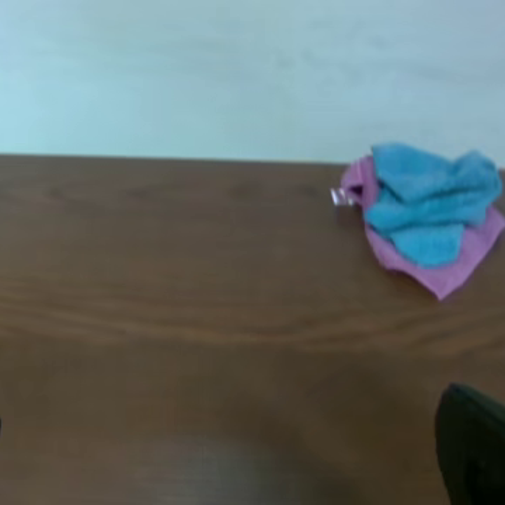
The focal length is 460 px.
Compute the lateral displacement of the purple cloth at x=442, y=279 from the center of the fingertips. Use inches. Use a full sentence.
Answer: Lining my fingers up with the purple cloth at x=442, y=279 takes a sideways move of 9.1 in right.
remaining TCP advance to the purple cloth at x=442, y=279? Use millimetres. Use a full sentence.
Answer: In the pointing direction, the distance still to close between the jaws and the purple cloth at x=442, y=279 is 335 mm.
